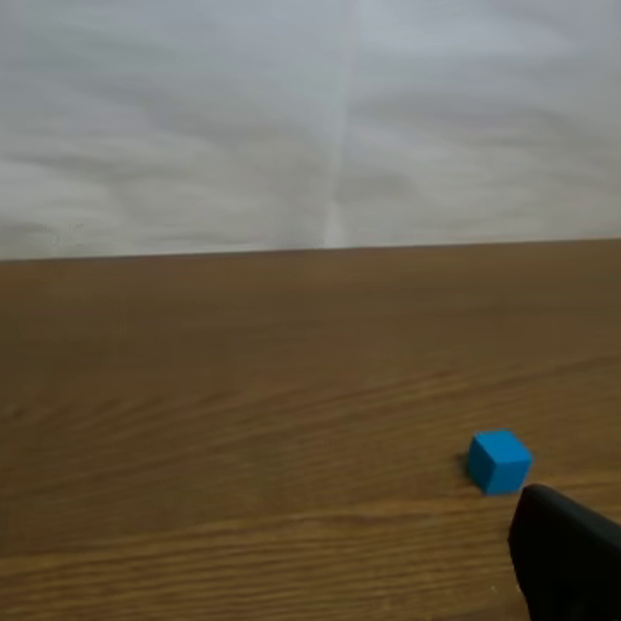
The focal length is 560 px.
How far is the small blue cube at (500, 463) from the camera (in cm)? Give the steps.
True size ~ 3.8 cm
Edges: (500, 430), (500, 492)
Size in the image = 492 - 430 = 62 px
Depth = focal length * true size / size in the image = 560 * 3.8 / 62 = 34.3 cm
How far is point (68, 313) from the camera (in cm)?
52.0
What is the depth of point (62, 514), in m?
0.317
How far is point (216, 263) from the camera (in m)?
0.634
